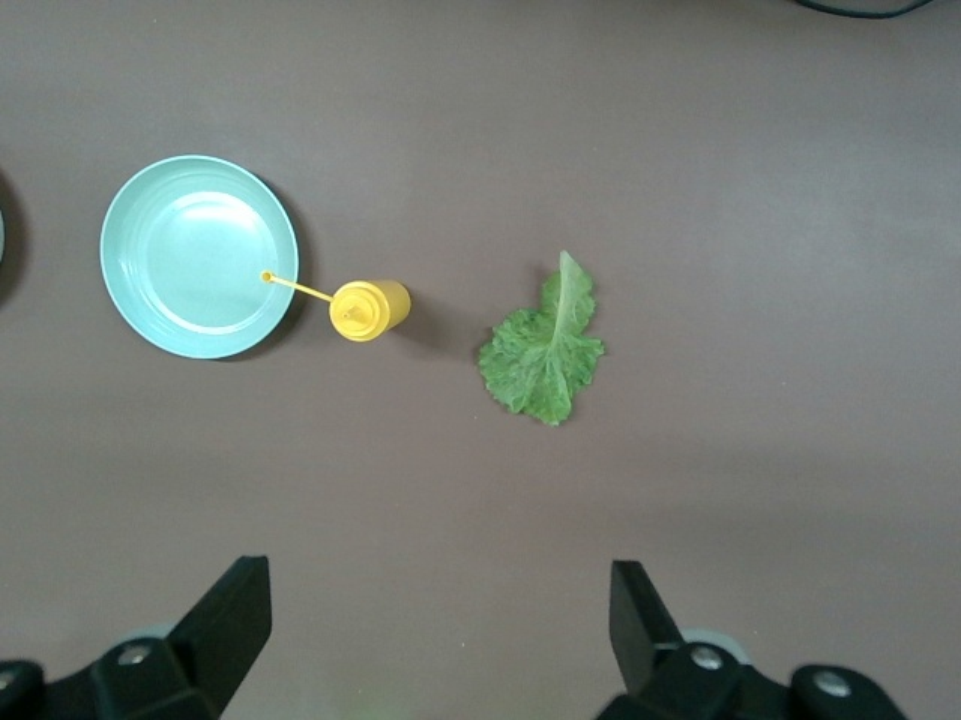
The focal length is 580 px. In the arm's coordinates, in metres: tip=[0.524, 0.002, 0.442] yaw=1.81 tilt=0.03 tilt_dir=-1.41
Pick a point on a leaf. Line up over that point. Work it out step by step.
Leaf: at (544, 351)
Where the gripper would land: (483, 371)
Error right in the image ~ 0.062 m
Error up in the image ~ 0.021 m
Image right, in the arm's axes = (cos(yaw), sin(yaw)) = (cos(1.81), sin(1.81)) = (-0.237, 0.972)
Image up, in the arm's axes = (-sin(yaw), cos(yaw)) = (-0.972, -0.237)
Move = error right * image right + error up * image up = 0.062 * (-0.237, 0.972) + 0.021 * (-0.972, -0.237) = (-0.035, 0.055) m
New position = tip + move = (0.524, 0.002) + (-0.035, 0.055) = (0.489, 0.057) m
Length of the move = sqrt((-0.035)**2 + 0.055**2) = 0.065 m
Lined up before the move (within 0.02 m)? 0.065 >= 0.02, so no
